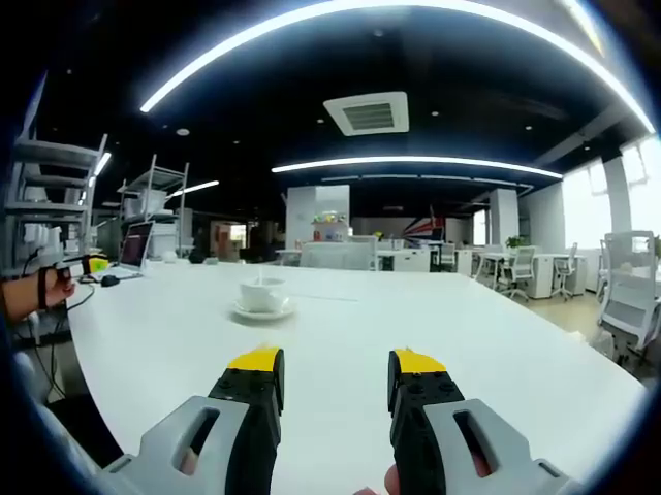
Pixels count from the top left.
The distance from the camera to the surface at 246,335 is 1.1 feet.
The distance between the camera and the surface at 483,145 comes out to 9.1 feet.
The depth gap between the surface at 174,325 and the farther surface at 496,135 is 6.6 feet.
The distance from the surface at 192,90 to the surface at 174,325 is 9.0 feet.
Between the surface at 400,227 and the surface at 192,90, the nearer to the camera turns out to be the surface at 192,90.
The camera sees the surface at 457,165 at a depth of 12.8 feet.
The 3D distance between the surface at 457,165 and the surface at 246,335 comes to 16.1 feet.
